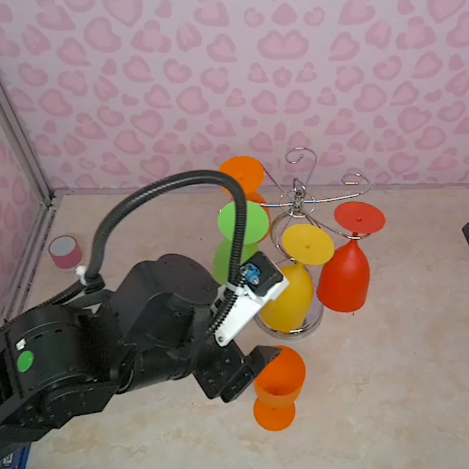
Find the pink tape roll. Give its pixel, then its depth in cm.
(66, 253), 104.3 cm
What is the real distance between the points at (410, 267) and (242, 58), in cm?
57.6
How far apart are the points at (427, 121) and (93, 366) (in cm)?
96.4
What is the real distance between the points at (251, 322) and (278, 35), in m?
0.685
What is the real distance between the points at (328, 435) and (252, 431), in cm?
13.2
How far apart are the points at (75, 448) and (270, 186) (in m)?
0.560
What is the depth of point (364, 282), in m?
0.794
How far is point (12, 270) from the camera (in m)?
1.132
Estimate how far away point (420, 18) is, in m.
0.943
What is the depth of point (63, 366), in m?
0.358
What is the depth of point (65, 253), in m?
1.039
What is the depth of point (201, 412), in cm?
88.4
